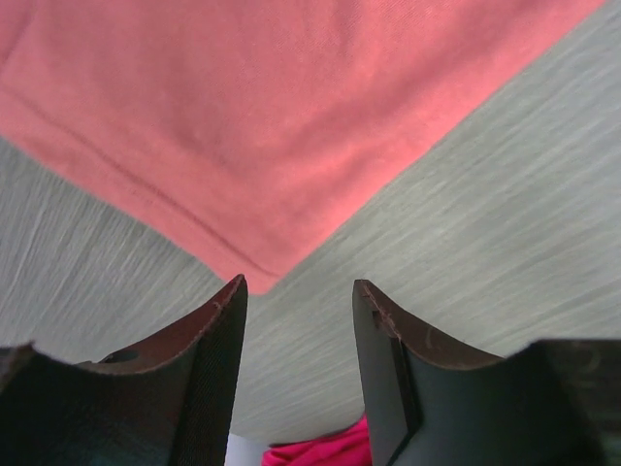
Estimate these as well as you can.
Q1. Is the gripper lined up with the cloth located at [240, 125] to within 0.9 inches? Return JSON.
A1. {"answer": false}

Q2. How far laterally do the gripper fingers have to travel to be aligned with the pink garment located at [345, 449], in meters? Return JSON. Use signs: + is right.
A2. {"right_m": 0.035}

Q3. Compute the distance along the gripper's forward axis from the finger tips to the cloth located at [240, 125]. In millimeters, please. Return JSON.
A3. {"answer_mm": 53}

